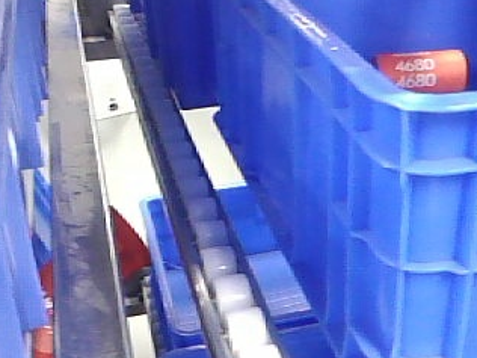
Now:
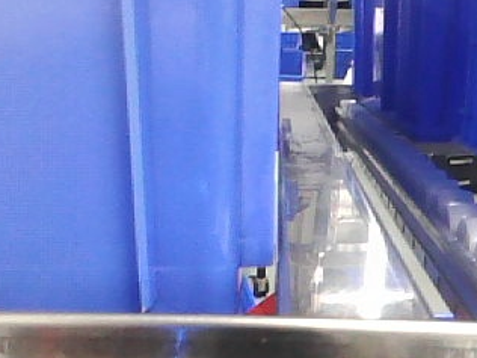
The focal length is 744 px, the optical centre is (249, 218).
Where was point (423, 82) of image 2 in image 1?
[180, 59]
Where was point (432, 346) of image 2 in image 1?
out of view
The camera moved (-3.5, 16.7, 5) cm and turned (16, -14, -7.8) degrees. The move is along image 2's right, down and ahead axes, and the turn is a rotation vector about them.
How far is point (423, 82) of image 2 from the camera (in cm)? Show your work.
Match in image 1: (180, 59)
Lens distortion: small
Corrected for the turn = (180, 59) rotated by (-16, 14, 7.8) degrees = (371, 274)
Disparity in y = 274 - 82 = 192 px
Pixels from centre = 274 - 218 = 56 px
Depth = (focal length * move down - pixels from centre * move ahead) / disparity = (744 * 16.7 - 56 * 5) / 192 = (12424.8 - 280) / 192 = 12144.8 / 192 = 63.3 cm
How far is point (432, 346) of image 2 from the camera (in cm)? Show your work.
Match in image 1: out of view, so can't triangulate
Estimated depth ≈ 20.4 cm
